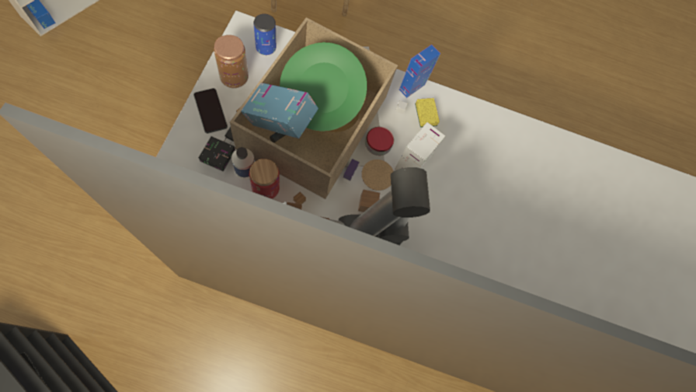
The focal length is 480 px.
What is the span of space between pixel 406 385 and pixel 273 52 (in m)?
1.42

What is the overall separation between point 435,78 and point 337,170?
4.800ft

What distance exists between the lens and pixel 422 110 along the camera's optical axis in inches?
59.16

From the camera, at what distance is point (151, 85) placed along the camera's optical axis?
2.35 metres

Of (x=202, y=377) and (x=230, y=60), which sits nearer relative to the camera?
(x=230, y=60)

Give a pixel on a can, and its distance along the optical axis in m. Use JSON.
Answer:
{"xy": [265, 34], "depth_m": 1.438}

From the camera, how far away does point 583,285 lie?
1.40 meters

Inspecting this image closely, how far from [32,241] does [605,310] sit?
2171 millimetres

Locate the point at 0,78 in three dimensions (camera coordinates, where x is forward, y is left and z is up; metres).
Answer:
(2.265, 1.630, 0.548)

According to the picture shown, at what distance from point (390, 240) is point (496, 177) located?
436mm

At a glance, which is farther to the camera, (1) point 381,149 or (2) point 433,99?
(2) point 433,99

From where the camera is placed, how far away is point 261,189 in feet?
4.21

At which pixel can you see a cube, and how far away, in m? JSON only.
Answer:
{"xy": [367, 200], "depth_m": 1.356}

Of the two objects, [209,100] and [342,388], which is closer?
[209,100]

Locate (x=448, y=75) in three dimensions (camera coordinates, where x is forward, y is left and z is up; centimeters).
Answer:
(258.1, -53.8, 64.2)

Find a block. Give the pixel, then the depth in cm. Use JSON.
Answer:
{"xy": [351, 169], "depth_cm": 140.5}

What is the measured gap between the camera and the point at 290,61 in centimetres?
134.3

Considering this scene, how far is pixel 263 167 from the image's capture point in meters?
1.27

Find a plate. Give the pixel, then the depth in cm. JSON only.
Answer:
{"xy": [327, 83], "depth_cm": 134.5}

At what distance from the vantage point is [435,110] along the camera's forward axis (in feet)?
4.95

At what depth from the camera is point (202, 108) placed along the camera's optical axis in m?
1.44
